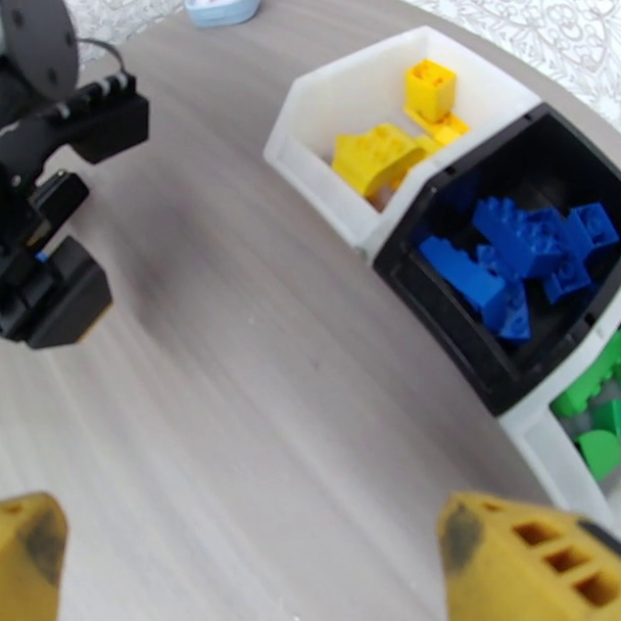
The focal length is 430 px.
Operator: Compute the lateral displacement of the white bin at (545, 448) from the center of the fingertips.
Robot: I need to move sideways to line up with the white bin at (545, 448), and the move is 0.152 m right.
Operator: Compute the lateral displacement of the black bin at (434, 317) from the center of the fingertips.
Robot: I need to move sideways to line up with the black bin at (434, 317), and the move is 0.097 m right.
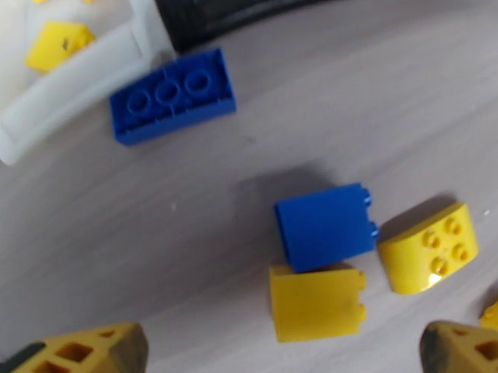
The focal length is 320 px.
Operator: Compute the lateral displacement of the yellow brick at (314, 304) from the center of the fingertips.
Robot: I need to move sideways to line up with the yellow brick at (314, 304), and the move is 0.015 m right.
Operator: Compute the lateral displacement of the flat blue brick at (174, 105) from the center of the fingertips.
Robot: I need to move sideways to line up with the flat blue brick at (174, 105), and the move is 0.053 m left.
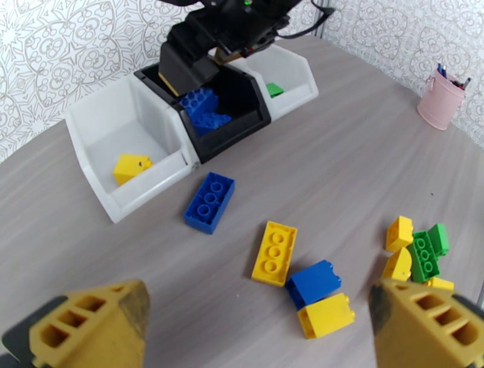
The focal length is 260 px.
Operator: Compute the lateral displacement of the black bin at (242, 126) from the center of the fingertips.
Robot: I need to move sideways to line up with the black bin, and the move is 0.013 m left.
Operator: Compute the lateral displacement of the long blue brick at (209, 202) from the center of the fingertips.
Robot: I need to move sideways to line up with the long blue brick at (209, 202), and the move is 0.048 m left.
